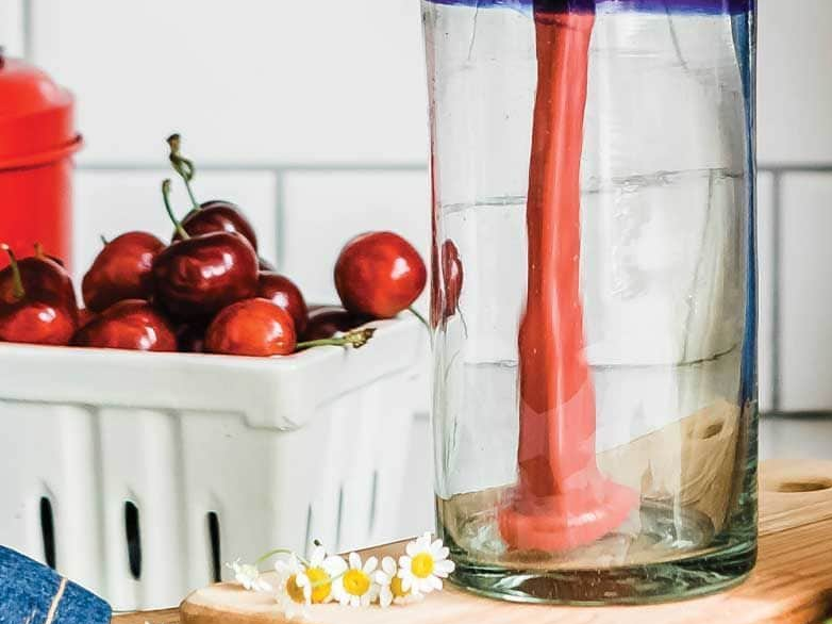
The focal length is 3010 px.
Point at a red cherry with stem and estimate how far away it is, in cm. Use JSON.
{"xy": [202, 271], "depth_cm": 74.3}
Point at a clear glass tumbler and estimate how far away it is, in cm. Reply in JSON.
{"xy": [594, 268], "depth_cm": 67.9}
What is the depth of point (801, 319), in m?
0.900
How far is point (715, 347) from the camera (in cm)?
69.2
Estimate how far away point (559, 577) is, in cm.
67.9
